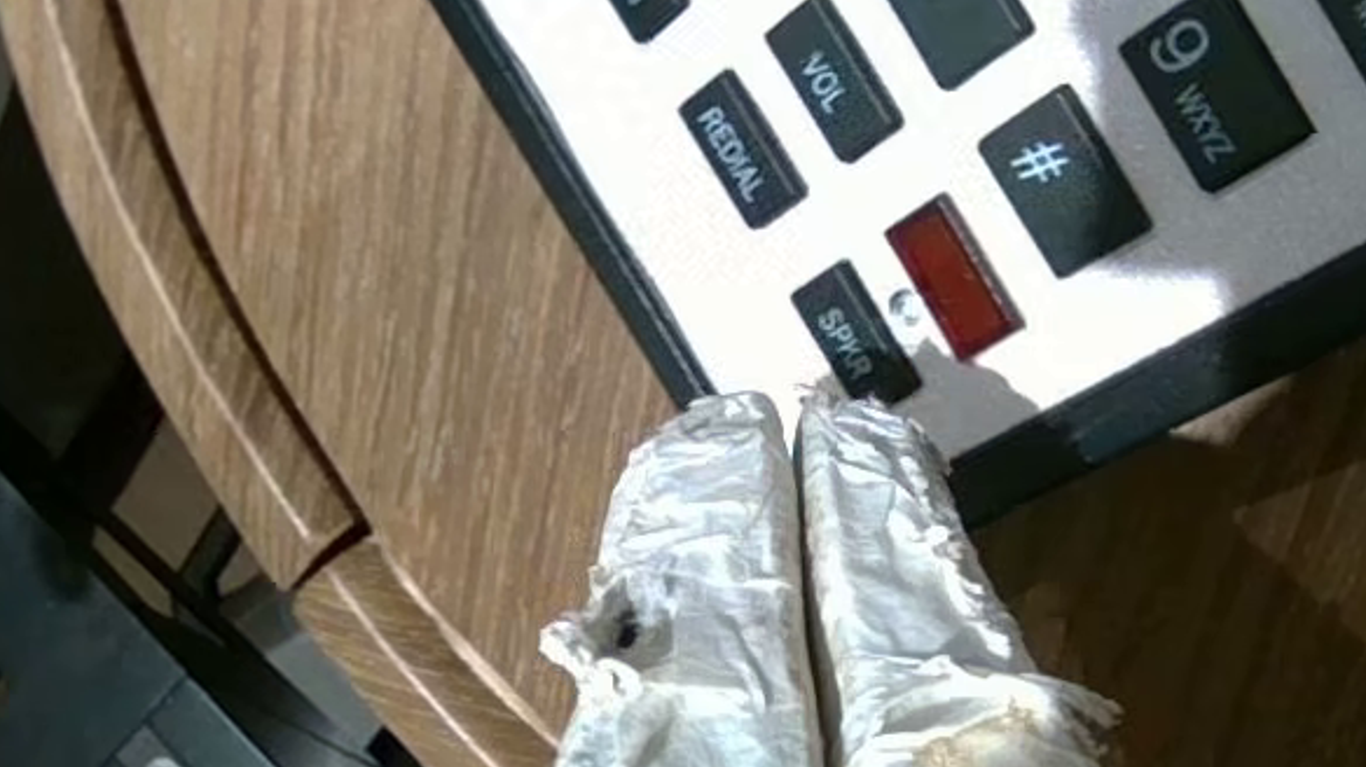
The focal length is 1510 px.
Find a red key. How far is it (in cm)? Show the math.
Pixel: (955, 277)
Edge pixels: (913, 213), (992, 345)
Apparent size = √((992 - 913)² + (345 - 213)²) = 154 px
Real size ≈ 1.5 cm
Depth = focal length × real size / apparent size = 1510 × 1.5 / 154 = 14.7 cm
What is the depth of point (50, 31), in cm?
22.8
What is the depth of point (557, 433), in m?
0.21
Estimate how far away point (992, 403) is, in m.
0.15
